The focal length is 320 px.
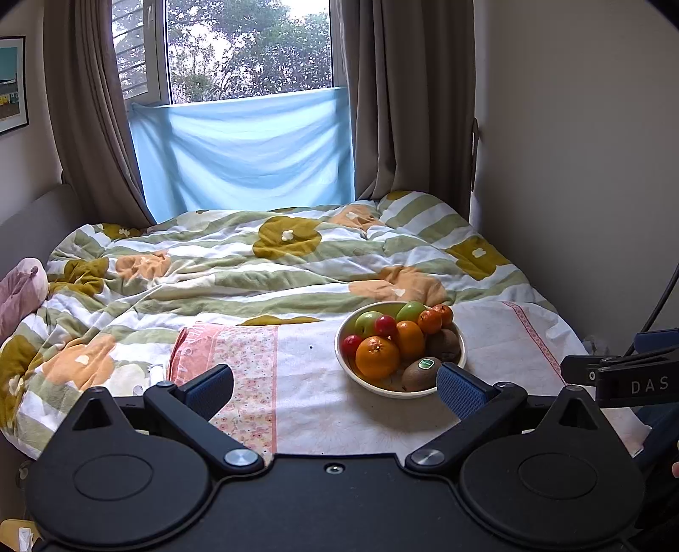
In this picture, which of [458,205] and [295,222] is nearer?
[295,222]

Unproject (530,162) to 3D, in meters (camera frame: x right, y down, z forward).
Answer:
(0.773, -0.524, 0.992)

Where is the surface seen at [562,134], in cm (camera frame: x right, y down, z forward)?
(79.5, -56.0, 77.9)

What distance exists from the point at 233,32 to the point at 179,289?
1.317 m

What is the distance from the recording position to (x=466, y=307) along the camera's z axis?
22.64 inches

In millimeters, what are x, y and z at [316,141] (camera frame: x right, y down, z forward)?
(-90, -790, 1493)

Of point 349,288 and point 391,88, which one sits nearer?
point 349,288

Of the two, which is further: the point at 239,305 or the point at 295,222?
the point at 295,222

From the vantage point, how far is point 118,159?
1.192 meters

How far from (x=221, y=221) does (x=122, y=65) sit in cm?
114.8

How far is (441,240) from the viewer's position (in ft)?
3.848

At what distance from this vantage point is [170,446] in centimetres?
6.0

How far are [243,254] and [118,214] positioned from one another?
35.33 inches

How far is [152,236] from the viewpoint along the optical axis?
4.199ft

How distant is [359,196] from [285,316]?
902mm

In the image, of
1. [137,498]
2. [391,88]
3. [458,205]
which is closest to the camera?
[137,498]

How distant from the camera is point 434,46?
1058 millimetres

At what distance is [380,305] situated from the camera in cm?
53.7

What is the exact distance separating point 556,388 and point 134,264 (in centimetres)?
130.7

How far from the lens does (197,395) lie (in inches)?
4.21

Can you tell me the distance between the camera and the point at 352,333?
0.504 meters

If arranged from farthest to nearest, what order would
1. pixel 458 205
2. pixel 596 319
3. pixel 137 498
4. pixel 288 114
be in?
pixel 458 205 > pixel 288 114 > pixel 596 319 > pixel 137 498

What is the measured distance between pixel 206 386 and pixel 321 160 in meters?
1.617
